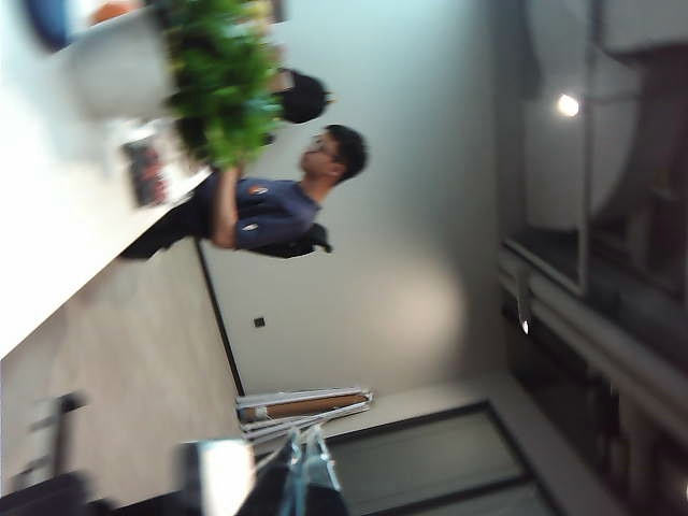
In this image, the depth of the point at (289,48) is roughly 10.7 ft.
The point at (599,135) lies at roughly 9.4 ft from the camera.
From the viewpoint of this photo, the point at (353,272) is 13.0 ft away.
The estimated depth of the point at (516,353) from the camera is 14.5 ft.
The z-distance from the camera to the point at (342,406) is 14.1 ft.
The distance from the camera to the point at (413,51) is 11.0 ft.
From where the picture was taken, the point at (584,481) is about 11.8 ft away.
